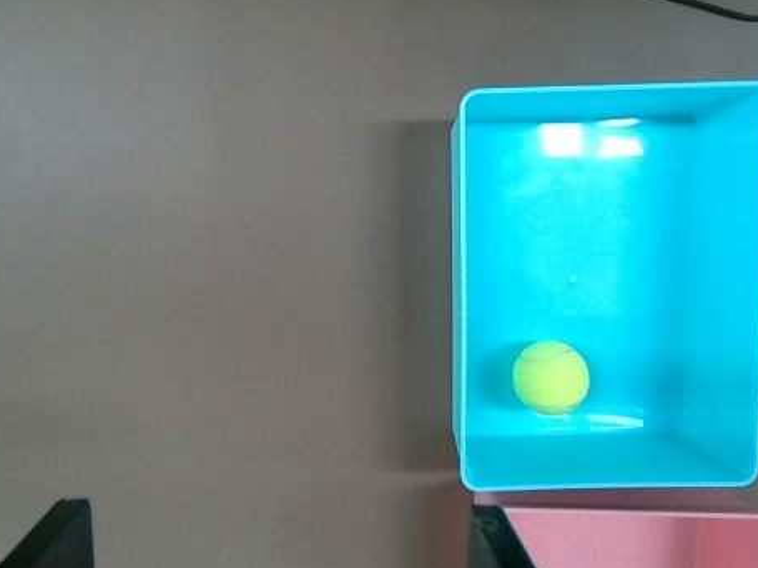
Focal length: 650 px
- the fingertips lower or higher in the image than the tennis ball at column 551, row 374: lower
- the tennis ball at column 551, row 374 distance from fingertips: 442 mm
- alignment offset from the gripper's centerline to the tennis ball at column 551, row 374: right 207 mm; down 63 mm
